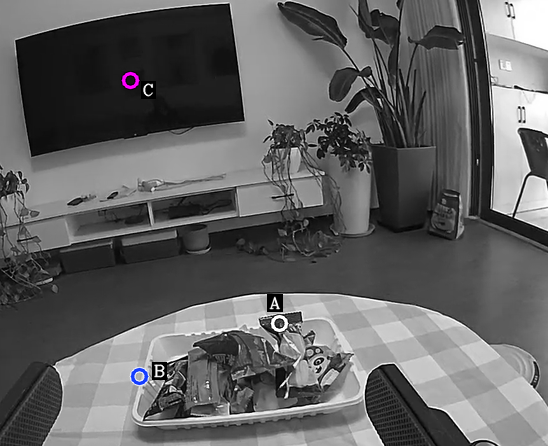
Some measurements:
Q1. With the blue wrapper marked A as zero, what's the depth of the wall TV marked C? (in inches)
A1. 64.3

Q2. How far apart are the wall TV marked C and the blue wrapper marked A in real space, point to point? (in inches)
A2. 82.7

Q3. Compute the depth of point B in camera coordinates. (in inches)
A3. 20.6

